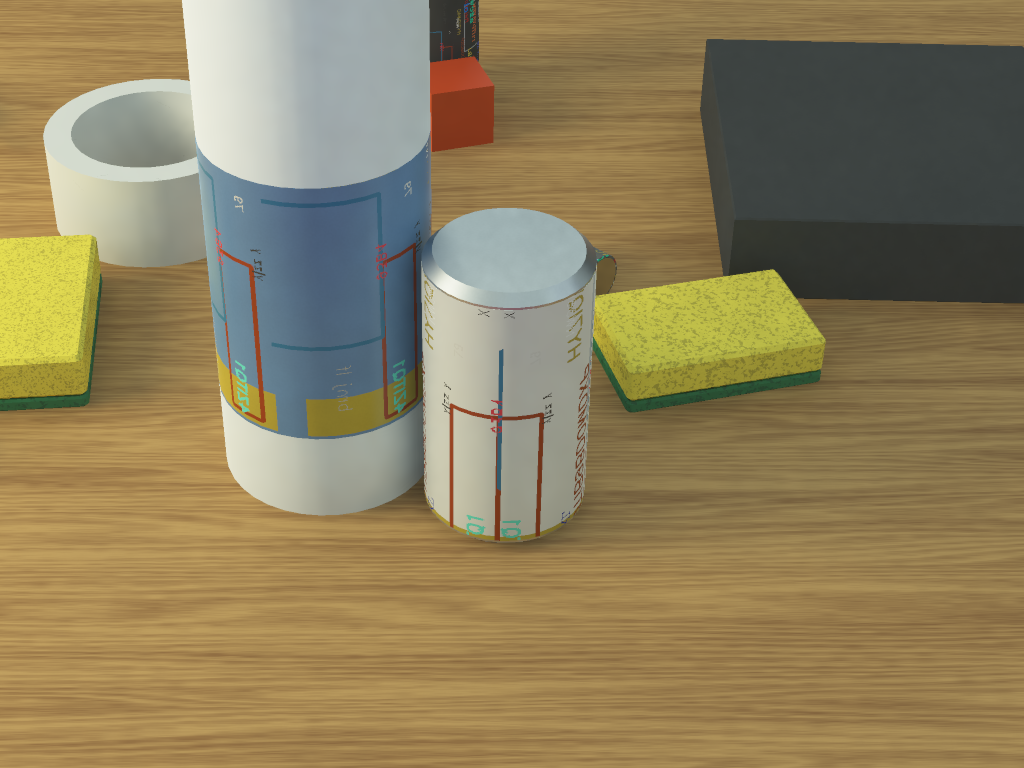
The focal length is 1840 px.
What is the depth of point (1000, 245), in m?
0.860
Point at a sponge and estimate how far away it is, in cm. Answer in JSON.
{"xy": [705, 340], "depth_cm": 81.1}
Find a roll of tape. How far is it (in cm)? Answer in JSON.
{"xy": [129, 198], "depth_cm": 86.8}
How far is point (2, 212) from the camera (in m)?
0.929
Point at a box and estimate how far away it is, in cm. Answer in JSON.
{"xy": [869, 167], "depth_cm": 89.2}
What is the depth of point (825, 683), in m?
0.681
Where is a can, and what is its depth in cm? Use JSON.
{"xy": [506, 372], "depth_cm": 68.2}
